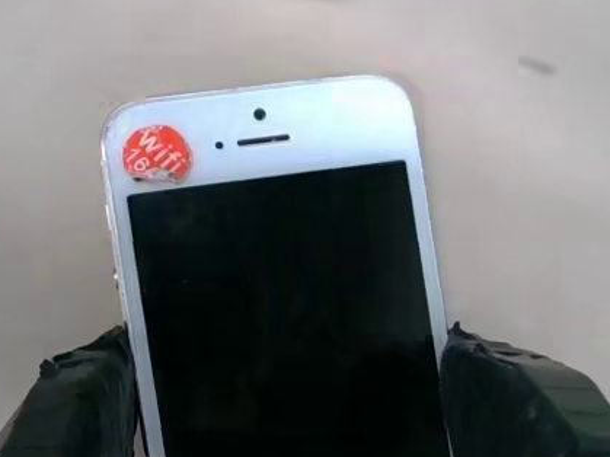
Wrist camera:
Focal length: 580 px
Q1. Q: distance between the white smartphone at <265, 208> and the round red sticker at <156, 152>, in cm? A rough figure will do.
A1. 2

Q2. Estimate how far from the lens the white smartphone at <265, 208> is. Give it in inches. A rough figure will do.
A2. 4

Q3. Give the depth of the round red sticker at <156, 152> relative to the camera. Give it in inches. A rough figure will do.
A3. 4

